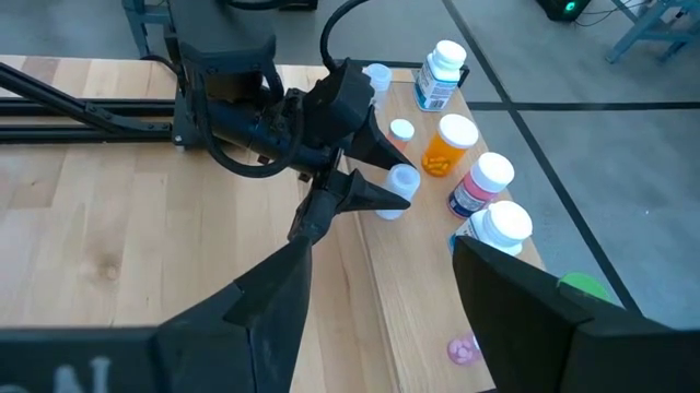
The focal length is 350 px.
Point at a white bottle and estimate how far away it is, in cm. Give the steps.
Location: (439, 75)
Endpoints: (423, 109), (454, 43)
Apparent span = √((454 − 423)² + (109 − 43)²) = 73 px
Actual span ≈ 8.9 cm
Depth = focal length × actual span ÷ apparent span = 350 × 8.9 ÷ 73 = 42.7 cm
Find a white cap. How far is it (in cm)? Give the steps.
Location: (457, 129)
Endpoints: (441, 120), (475, 142)
Apparent span = √((475 − 441)² + (142 − 120)²) = 40 px
Actual span ≈ 4.4 cm
Depth = focal length × actual span ÷ apparent span = 350 × 4.4 ÷ 40 = 38.5 cm
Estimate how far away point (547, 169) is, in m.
1.797
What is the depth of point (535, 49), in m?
2.454
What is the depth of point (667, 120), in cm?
226.0
